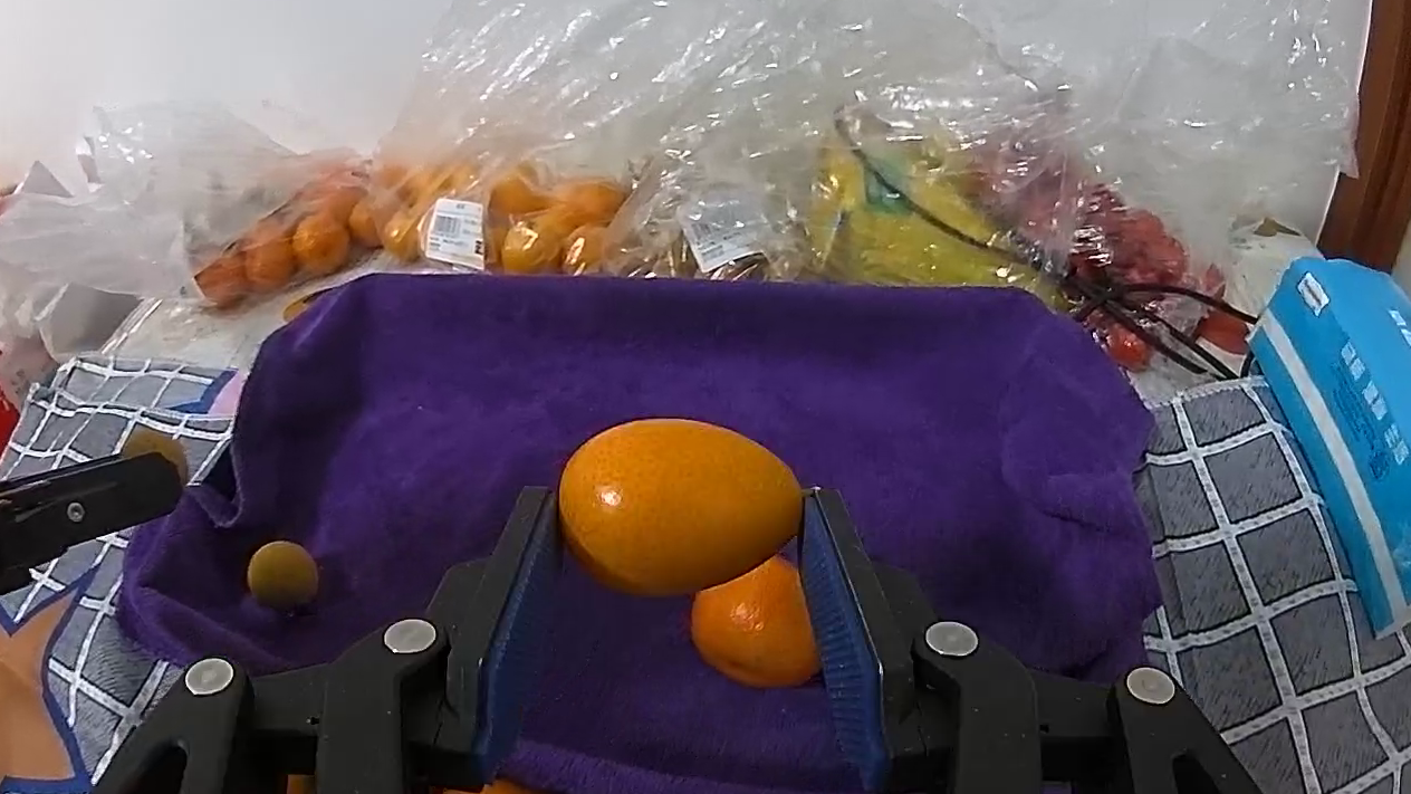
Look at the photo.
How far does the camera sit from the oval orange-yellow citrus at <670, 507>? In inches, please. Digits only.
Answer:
4.2
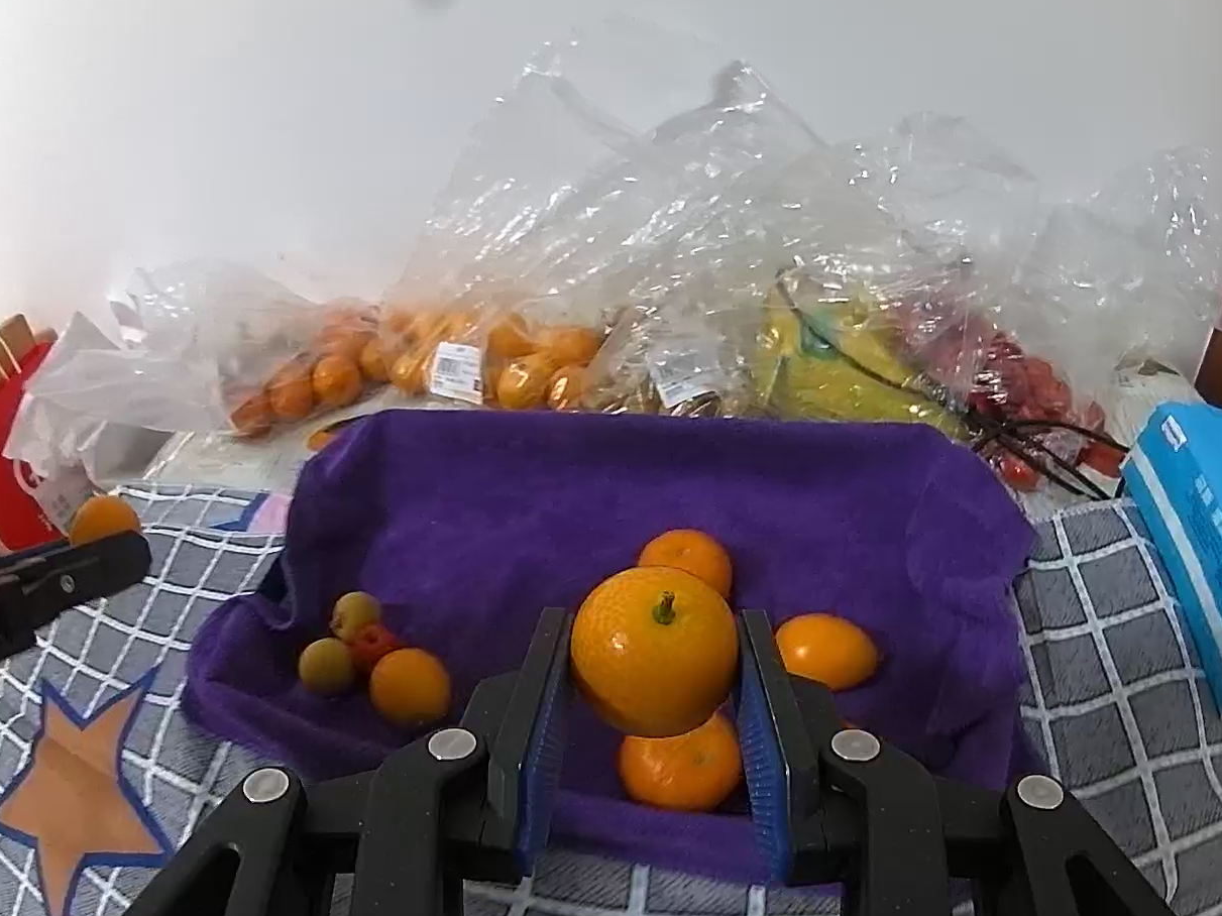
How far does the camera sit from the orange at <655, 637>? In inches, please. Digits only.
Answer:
3.9
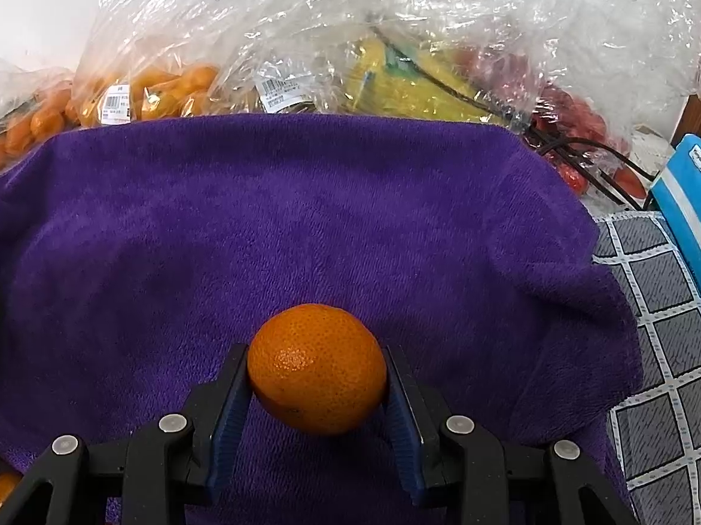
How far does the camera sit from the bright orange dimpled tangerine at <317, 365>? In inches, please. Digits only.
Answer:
3.7
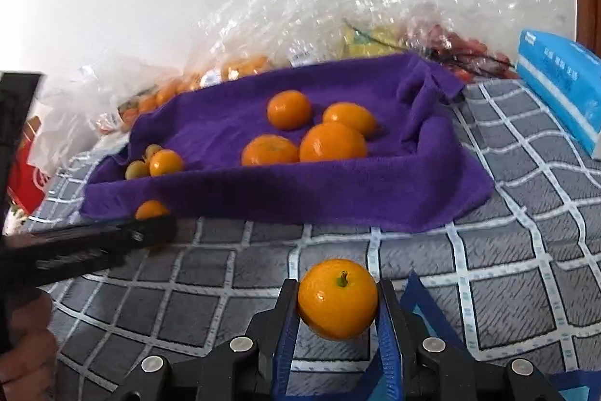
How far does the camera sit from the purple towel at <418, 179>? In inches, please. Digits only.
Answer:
6.0
